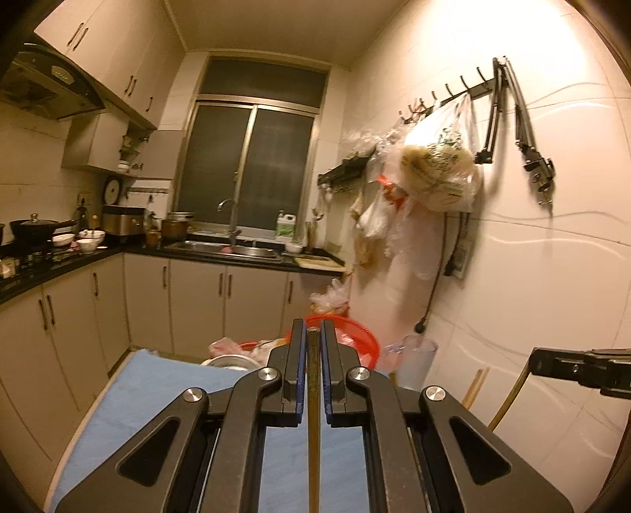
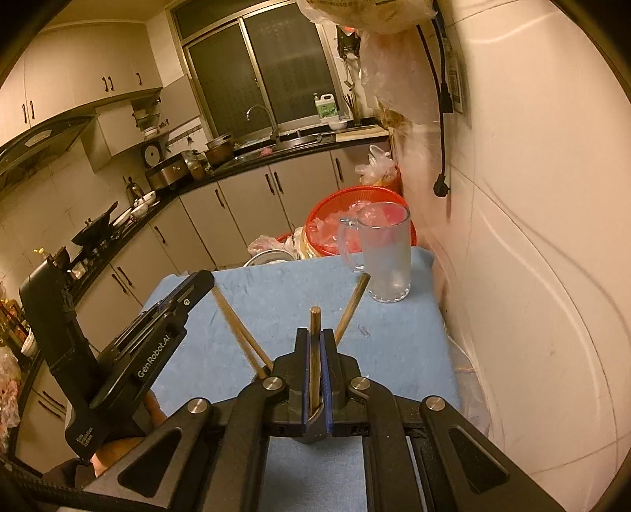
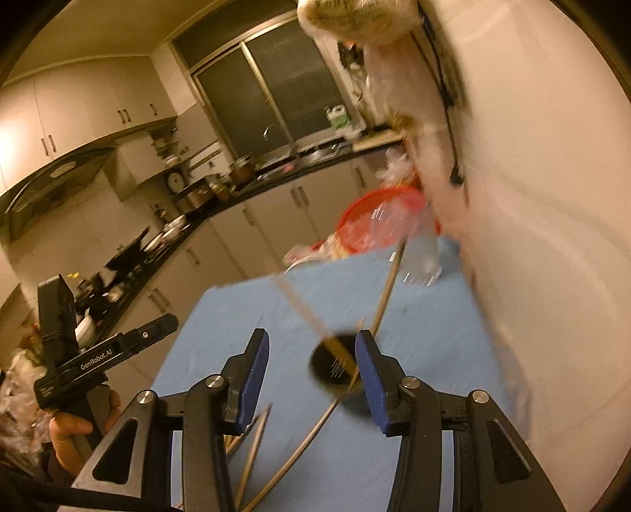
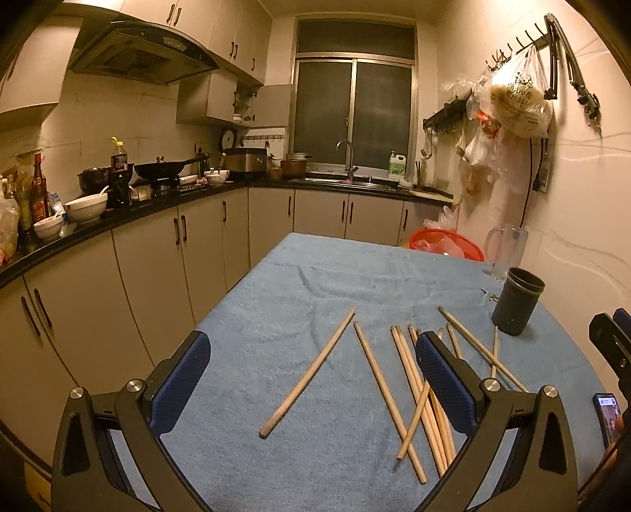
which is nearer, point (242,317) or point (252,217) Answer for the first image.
Point (242,317)

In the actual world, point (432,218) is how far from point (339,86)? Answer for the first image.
About 182 centimetres

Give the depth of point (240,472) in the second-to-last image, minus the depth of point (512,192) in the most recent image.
-44 centimetres

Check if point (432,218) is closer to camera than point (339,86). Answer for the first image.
Yes

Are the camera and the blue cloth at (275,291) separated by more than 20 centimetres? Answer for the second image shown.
Yes

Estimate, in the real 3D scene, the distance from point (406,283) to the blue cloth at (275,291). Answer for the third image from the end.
About 25 centimetres

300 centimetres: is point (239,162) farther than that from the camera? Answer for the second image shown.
No

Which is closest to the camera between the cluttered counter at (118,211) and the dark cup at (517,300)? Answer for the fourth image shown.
The dark cup

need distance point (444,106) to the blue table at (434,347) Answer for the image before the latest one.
About 48 centimetres

